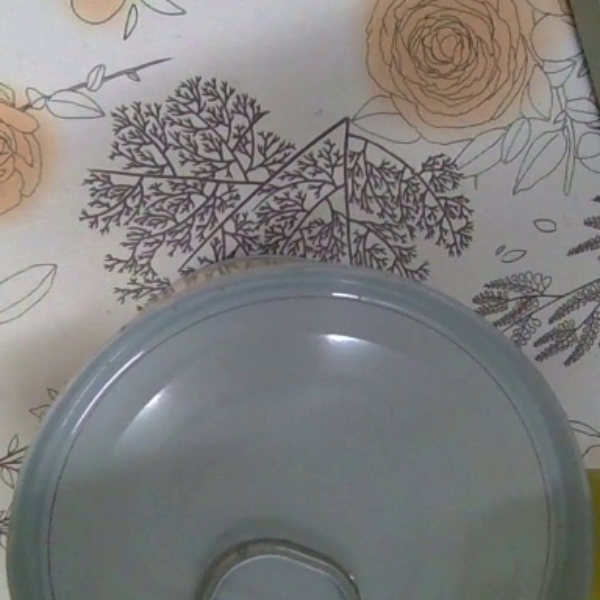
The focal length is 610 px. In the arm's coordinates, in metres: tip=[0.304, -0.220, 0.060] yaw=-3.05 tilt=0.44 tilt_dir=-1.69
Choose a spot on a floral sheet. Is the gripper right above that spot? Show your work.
Floral sheet: at (32, 114)
Going straight down, the gripper lands at: (273, 506)
Gap right in the picture ≈ -0.047 m
Gap up in the picture ≈ 0.071 m
Picture right, in the arm's axes = (cos(yaw), sin(yaw)) = (cos(-3.05), sin(-3.05)) = (-0.996, -0.091)
Picture up, in the arm's axes = (-sin(yaw), cos(yaw)) = (0.091, -0.996)
Move = gap right × picture right + gap up × picture up = -0.047 × (-0.996, -0.091) + 0.071 × (0.091, -0.996) = (0.053, -0.066) m
Target = tip + move = (0.304, -0.220) + (0.053, -0.066) = (0.357, -0.286) m
Length of the move = √(0.053² + (-0.066)²) = 0.085 m
Lined up (within 0.02 m)? 0.085 ≥ 0.02, so no
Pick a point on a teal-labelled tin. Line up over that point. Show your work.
Teal-labelled tin: at (307, 461)
Going straight down, the gripper lands at: (273, 506)
Gap right in the picture ≈ 0.003 m
Gap up in the picture ≈ 0.011 m
Picture right, in the arm's axes = (cos(yaw), sin(yaw)) = (cos(-3.05), sin(-3.05)) = (-0.996, -0.091)
Picture up, in the arm's axes = (-sin(yaw), cos(yaw)) = (0.091, -0.996)
Move = gap right × picture right + gap up × picture up = 0.003 × (-0.996, -0.091) + 0.011 × (0.091, -0.996) = (-0.002, -0.011) m
Target = tip + move = (0.304, -0.220) + (-0.002, -0.011) = (0.302, -0.231) m
Length of the move = √((-0.002)² + (-0.011)²) = 0.011 m
Lined up before the move (within 0.02 m)? 0.011 < 0.02, so yes
